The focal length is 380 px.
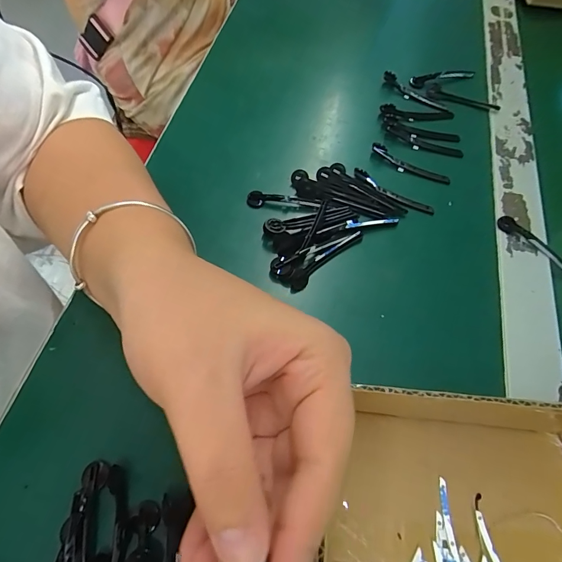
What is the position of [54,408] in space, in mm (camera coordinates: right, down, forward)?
(-148, 84, 248)

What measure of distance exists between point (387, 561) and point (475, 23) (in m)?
0.582

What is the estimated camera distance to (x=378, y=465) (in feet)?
0.710

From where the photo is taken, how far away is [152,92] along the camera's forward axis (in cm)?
65.2

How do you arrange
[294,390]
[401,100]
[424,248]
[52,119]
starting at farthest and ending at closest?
[401,100] → [424,248] → [52,119] → [294,390]

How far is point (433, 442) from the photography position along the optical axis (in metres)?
0.222

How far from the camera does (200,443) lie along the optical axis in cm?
10.6

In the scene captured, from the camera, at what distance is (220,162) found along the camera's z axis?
34.2cm

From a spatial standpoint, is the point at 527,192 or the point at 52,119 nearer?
the point at 52,119

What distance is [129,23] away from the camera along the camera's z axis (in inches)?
23.72

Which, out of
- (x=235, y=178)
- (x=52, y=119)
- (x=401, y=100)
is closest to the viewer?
(x=52, y=119)

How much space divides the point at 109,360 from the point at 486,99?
0.423m

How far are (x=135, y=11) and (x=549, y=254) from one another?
0.667m

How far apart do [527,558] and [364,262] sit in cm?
19.9

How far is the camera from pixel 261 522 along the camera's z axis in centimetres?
10.5

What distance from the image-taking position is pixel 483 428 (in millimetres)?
228

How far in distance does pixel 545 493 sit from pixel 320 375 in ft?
0.588

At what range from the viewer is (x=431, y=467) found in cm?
21.7

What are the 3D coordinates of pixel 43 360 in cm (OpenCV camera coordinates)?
(-15.4, 5.2, 24.5)

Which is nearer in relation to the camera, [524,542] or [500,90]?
[524,542]

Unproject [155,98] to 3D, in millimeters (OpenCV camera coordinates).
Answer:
(-217, -315, 652)

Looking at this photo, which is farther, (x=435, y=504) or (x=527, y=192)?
(x=527, y=192)

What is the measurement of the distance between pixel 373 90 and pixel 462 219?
0.181 meters
